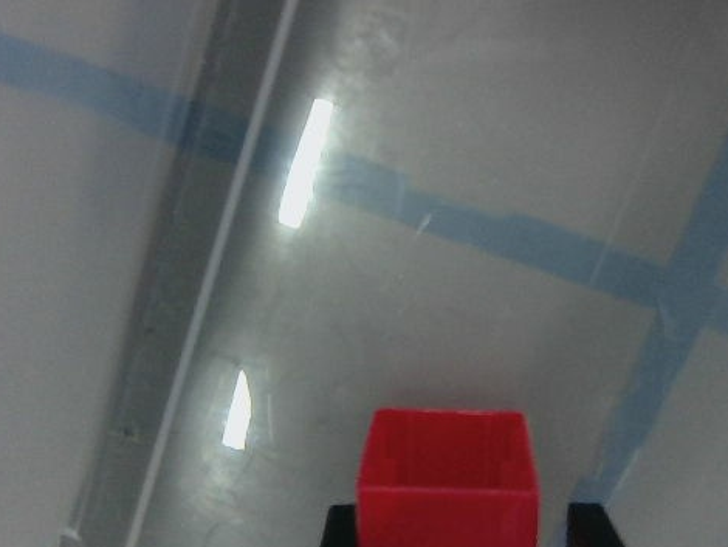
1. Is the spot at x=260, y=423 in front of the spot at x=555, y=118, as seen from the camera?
Nope.
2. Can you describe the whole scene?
A bright red, boxy object sits at the bottom edge, with dark gripper-like parts on either side of it. Behind it is a greyish, shiny surface with bands of blue that look like tape and a pale straight line running diagonally on the left. Bright white reflections of light show on the surface.
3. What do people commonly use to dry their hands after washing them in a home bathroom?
A hand towel
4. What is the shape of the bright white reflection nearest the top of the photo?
A long, thin strip
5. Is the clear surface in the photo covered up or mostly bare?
The clear surface is mostly bare.
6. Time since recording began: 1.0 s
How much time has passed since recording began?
1.0 s
